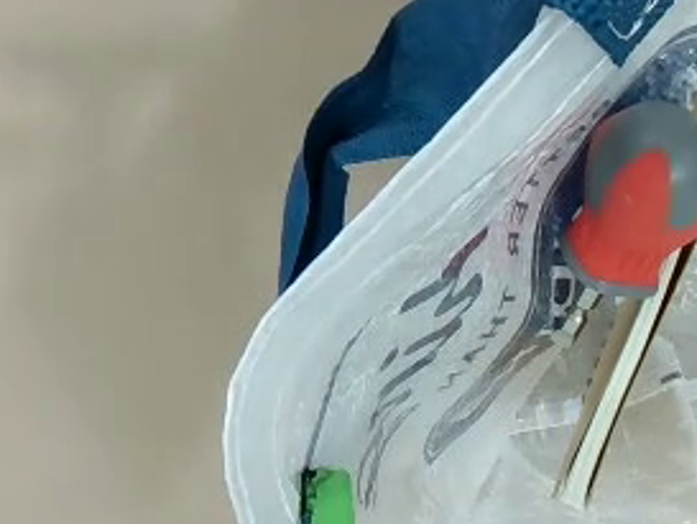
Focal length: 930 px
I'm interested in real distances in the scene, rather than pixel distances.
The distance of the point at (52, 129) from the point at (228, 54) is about 7 centimeters.
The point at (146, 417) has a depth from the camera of 37 centimeters.
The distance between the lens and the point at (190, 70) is 35 centimeters.
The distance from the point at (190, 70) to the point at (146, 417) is 14 centimeters.
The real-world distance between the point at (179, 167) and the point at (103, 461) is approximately 13 centimeters.
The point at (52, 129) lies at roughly 34 centimeters from the camera.
